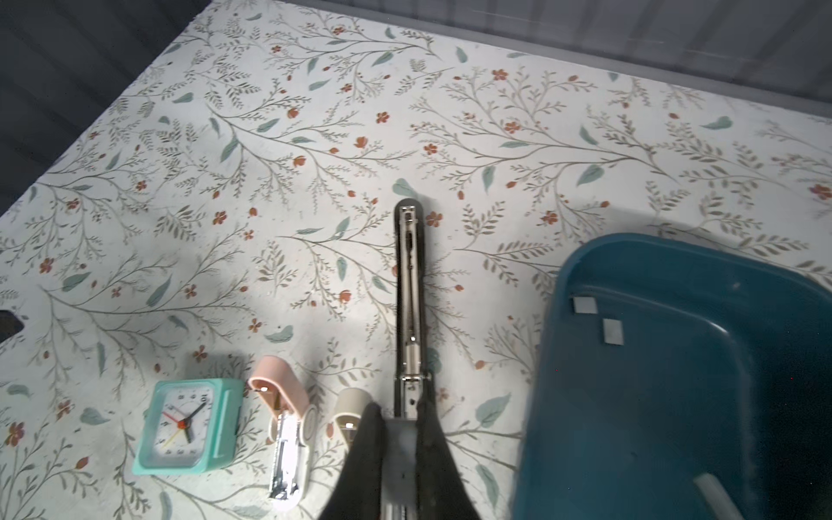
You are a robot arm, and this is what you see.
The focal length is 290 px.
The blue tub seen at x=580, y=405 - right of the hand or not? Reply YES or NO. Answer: YES
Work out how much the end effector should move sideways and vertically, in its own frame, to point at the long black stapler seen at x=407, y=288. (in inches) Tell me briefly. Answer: You'd move 0.3 inches to the right and 1.7 inches down.
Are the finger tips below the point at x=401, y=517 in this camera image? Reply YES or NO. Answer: NO.
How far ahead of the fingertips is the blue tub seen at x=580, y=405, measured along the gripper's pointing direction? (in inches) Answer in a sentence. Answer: Moving straight along its axis, the tool tip reaches the level of the blue tub seen at x=580, y=405 after 3.1 inches.
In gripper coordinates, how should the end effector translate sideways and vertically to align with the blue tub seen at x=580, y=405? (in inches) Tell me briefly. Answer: Shift 5.2 inches to the right and 3.9 inches down.
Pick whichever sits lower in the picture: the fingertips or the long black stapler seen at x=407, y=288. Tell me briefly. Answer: In the picture, the fingertips appear lower than the long black stapler seen at x=407, y=288.
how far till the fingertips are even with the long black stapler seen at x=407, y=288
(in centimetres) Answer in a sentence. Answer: The remaining forward travel before the fingers are even with the long black stapler seen at x=407, y=288 is 13.8 centimetres.
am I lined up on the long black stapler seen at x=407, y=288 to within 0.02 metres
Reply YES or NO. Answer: NO
